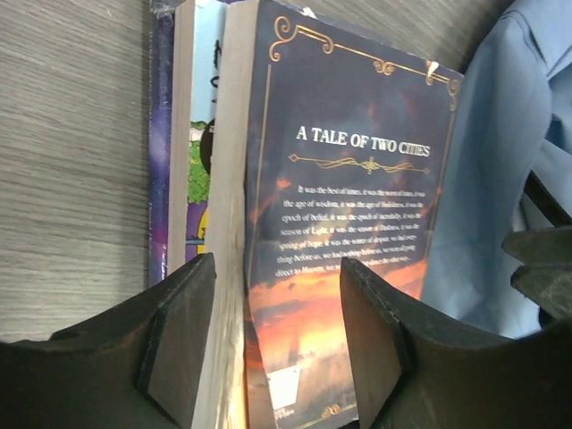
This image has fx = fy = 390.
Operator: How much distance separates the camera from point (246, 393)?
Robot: 0.169 metres.
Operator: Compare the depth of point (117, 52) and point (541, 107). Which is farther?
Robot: Point (541, 107).
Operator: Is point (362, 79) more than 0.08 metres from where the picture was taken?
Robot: Yes.
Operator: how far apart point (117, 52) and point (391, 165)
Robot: 0.143 metres.
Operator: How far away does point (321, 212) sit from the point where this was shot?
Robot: 0.179 metres.
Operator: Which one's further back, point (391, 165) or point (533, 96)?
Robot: Point (533, 96).
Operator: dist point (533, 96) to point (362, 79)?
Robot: 0.179 metres.
